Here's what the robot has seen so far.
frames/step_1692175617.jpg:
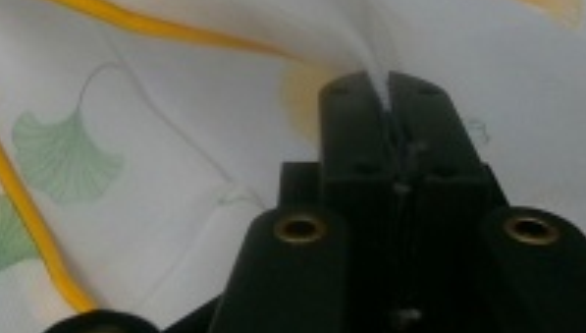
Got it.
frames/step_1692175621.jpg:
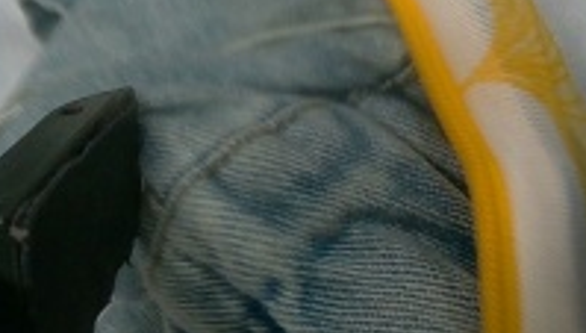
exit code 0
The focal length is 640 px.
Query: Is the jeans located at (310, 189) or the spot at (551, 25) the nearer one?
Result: the jeans located at (310, 189)
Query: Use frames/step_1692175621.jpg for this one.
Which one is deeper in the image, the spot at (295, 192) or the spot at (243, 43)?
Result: the spot at (243, 43)
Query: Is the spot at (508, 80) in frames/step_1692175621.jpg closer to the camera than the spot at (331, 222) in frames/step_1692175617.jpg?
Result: no
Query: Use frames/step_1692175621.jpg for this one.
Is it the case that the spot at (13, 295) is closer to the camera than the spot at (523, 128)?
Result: yes
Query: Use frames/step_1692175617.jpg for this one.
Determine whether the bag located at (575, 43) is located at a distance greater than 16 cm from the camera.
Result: yes
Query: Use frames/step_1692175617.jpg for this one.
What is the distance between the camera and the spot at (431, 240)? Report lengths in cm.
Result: 8.0 cm
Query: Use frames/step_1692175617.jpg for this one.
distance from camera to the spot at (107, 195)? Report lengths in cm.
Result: 23.7 cm
